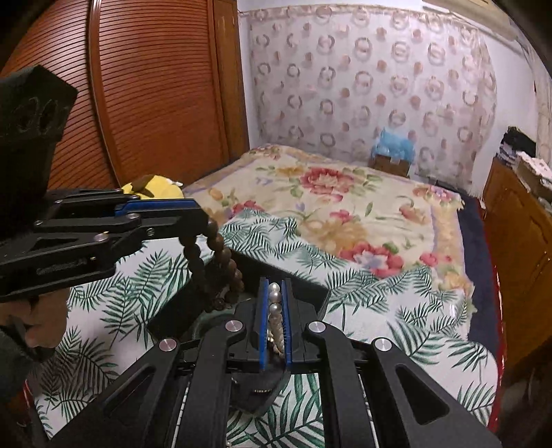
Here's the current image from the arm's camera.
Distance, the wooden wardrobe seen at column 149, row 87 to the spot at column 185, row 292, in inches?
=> About 38.1 inches, straight-line.
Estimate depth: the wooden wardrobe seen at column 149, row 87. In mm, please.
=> Roughly 656 millimetres from the viewpoint.
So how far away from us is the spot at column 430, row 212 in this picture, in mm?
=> It's about 795 millimetres away.
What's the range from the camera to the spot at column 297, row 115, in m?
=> Looks like 1.802 metres.
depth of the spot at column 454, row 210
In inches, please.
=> It's about 31.2 inches away.
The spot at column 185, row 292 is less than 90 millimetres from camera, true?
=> no
